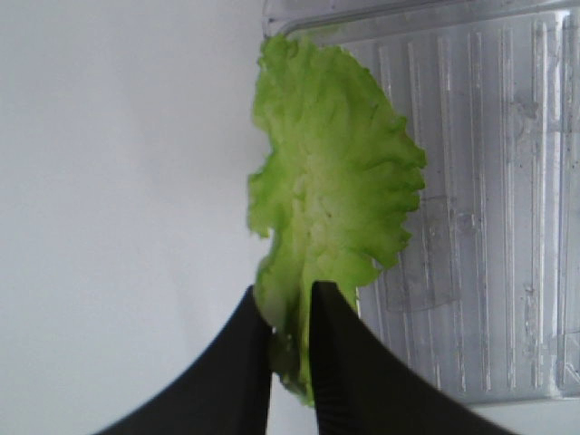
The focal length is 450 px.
(1) I need the actual distance from pixel (201, 117) to pixel (494, 120), not the on-screen one.
Solution: 118 millimeters
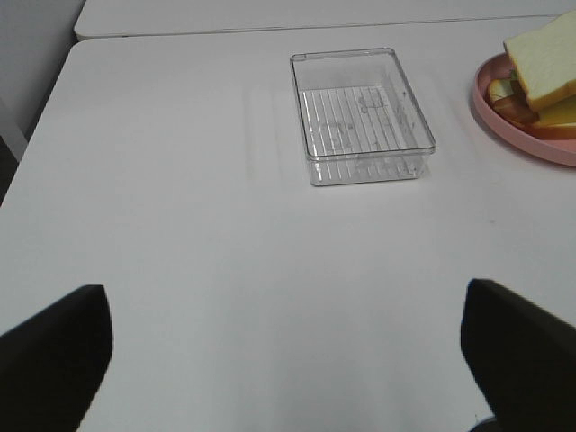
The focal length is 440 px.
(2) I need the actual distance from pixel (420, 301) to pixel (563, 275), not the on-screen one.
Solution: 133 millimeters
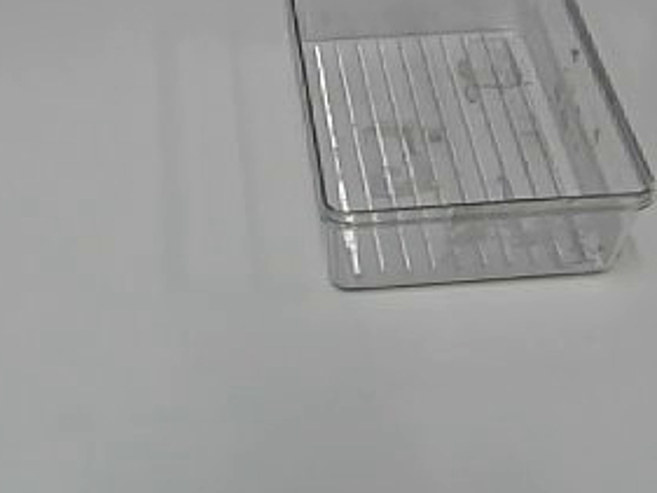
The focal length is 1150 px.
(3) I need the actual distance from pixel (3, 66) to pixel (319, 113), not the on-screen one.
Solution: 160 millimeters
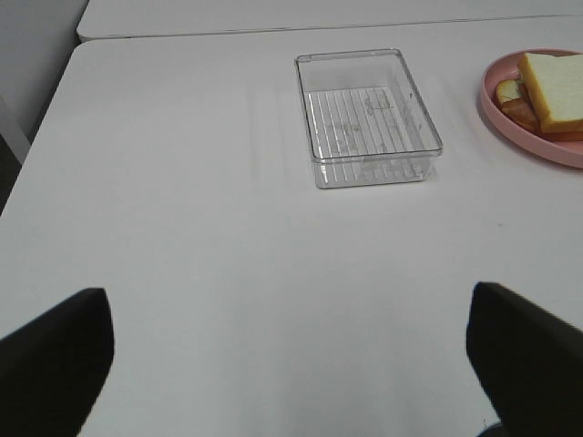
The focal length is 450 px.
(4) I need the actual distance from pixel (282, 383) to pixel (120, 308), not the on-screen one.
Solution: 155 millimeters
